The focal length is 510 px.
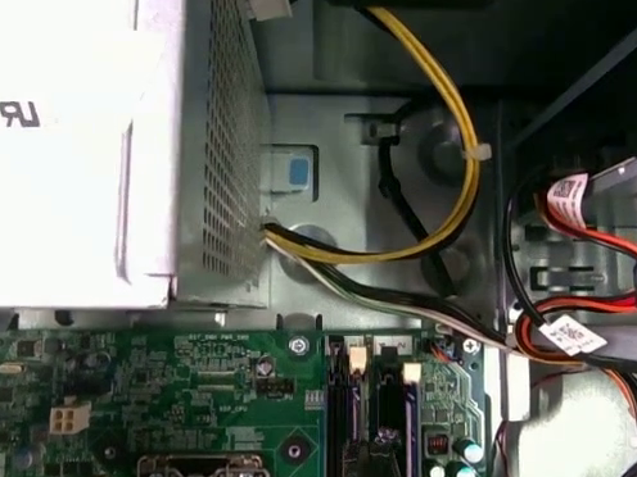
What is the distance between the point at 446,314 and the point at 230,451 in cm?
10.6

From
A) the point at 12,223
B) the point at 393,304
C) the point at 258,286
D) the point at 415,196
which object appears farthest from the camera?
the point at 415,196

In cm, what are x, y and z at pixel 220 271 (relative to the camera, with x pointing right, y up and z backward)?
(-2.1, -0.7, -11.2)

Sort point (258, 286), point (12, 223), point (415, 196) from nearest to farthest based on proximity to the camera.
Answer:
1. point (12, 223)
2. point (258, 286)
3. point (415, 196)

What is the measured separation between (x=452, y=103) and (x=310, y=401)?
13.0cm

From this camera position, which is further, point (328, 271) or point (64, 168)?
point (328, 271)

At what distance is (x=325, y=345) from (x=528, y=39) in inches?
5.52

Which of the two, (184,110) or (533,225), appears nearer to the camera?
(184,110)

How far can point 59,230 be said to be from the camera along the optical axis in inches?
3.00

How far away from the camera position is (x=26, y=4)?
3.18 inches

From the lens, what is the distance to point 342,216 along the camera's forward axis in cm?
23.3

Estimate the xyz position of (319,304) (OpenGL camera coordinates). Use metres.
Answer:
(0.000, -0.029, -0.226)

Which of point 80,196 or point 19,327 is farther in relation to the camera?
point 19,327

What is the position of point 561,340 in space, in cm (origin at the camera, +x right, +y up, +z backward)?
(7.4, -3.1, -15.0)

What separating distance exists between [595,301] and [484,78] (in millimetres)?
104

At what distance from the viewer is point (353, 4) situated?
0.088 metres

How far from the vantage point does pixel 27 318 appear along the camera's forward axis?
0.725ft

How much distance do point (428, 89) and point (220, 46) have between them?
14.0 centimetres

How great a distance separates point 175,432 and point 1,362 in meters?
0.078

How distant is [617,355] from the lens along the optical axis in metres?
0.135

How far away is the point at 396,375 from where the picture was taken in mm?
199

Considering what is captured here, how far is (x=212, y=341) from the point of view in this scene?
0.703 feet

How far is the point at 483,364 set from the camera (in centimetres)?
21.3
